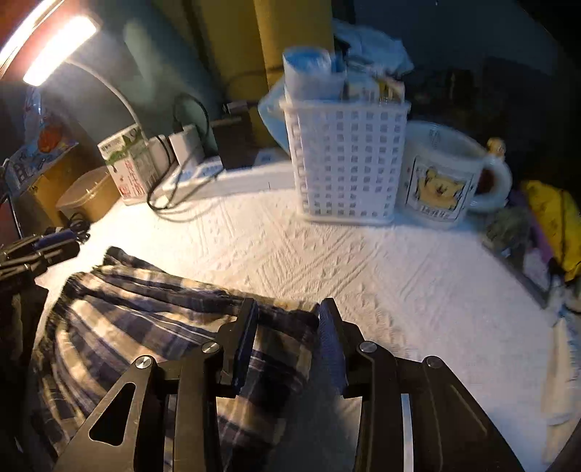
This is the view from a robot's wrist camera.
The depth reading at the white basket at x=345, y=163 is 16.4 cm.
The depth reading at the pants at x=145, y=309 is 13.0 cm.
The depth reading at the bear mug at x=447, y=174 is 14.8 cm.
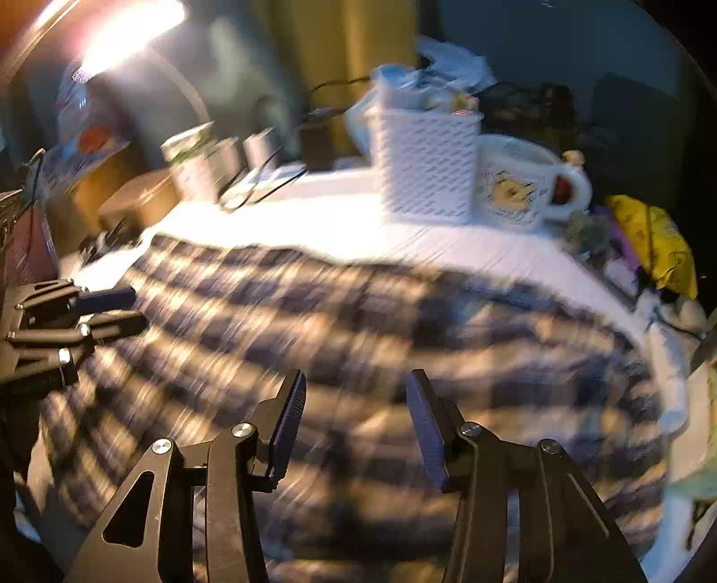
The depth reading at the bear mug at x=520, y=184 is 21.4 cm.
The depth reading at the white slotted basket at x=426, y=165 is 22.6 cm.
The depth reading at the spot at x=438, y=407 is 9.1 cm.
